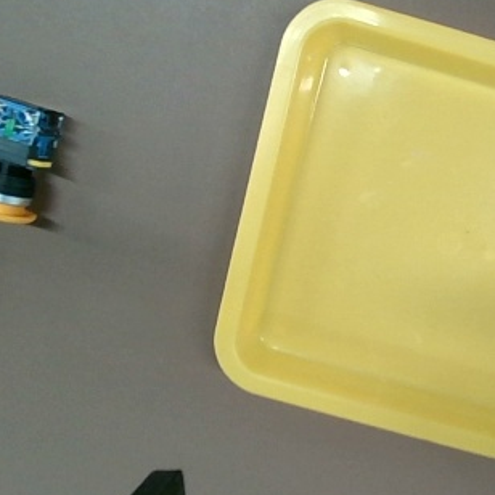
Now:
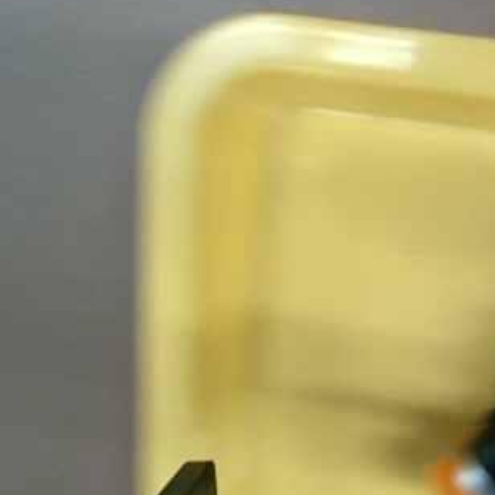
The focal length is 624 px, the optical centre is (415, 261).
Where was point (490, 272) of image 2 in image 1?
[419, 136]
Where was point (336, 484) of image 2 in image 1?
[325, 242]
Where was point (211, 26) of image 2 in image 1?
out of view
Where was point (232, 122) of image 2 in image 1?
[312, 41]
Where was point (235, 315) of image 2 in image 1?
[292, 138]
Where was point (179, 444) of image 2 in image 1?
[255, 196]
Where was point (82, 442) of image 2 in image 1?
[186, 208]
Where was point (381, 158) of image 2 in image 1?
[375, 73]
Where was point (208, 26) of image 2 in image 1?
out of view
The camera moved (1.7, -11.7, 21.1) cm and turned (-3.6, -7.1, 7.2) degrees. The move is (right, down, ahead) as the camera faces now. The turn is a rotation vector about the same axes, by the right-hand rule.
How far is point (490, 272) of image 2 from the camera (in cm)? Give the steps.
In image 1: (419, 136)
Lens distortion: small
With the camera's turn undone = (419, 136) rotated by (3.6, 7.1, -7.2) degrees = (479, 89)
Disparity in y = 89 - 272 = -183 px
Pixels from centre = 89 - 261 = -172 px
Depth = (focal length * move down - pixels from centre * move ahead) / disparity = (624 * (-11.7) - (-172) * 21.1) / (-183) = (-7300.8 - (-3629.2)) / (-183) = -3671.6 / (-183) = 20.1 cm
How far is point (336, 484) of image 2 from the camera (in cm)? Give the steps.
In image 1: (325, 242)
Lens distortion: small
With the camera's turn undone = (325, 242) rotated by (3.6, 7.1, -7.2) degrees = (398, 210)
Disparity in y = 210 - 484 = -274 px
Pixels from centre = 210 - 261 = -51 px
Depth = (focal length * move down - pixels from centre * move ahead) / disparity = (624 * (-11.7) - (-51) * 21.1) / (-274) = (-7300.8 - (-1076.1)) / (-274) = -6224.7 / (-274) = 22.7 cm
